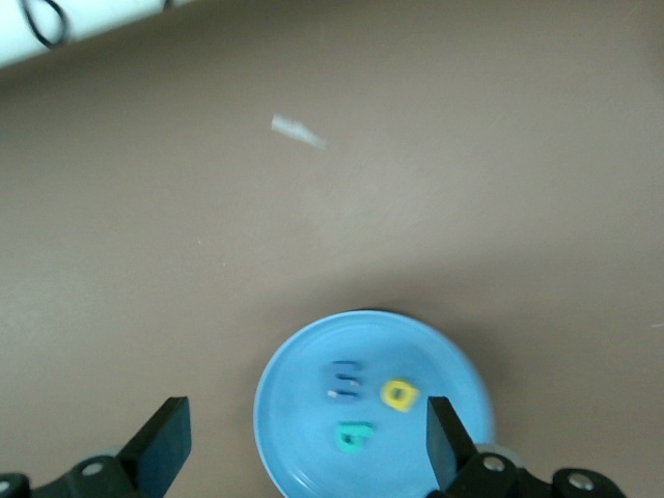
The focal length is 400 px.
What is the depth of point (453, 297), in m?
0.35
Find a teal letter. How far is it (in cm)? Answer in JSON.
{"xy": [352, 437], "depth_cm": 35.4}
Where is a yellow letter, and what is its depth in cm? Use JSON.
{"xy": [398, 394], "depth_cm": 34.9}
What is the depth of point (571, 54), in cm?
33.3
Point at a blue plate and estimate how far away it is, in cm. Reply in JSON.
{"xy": [301, 458], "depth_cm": 36.0}
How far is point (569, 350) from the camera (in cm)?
34.2
